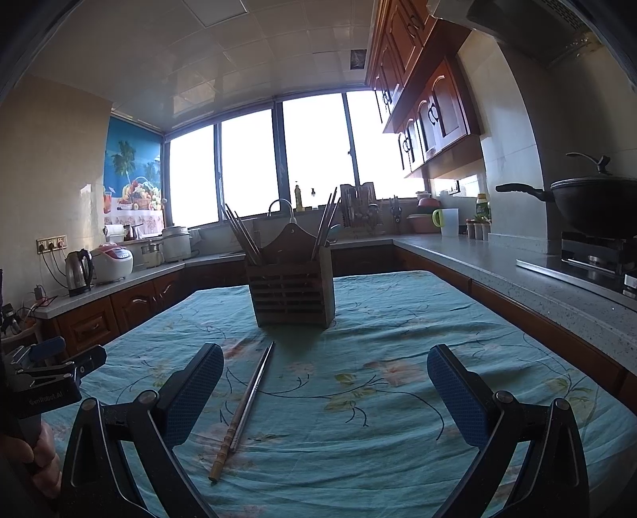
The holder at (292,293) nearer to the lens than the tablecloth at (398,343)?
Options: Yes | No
No
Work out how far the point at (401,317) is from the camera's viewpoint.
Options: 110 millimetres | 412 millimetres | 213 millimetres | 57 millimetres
412 millimetres
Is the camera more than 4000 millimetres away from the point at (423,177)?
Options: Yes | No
No
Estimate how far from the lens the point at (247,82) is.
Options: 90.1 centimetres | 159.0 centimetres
159.0 centimetres
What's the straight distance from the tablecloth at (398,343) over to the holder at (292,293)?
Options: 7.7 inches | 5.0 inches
7.7 inches
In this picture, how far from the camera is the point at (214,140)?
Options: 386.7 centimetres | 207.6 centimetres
207.6 centimetres
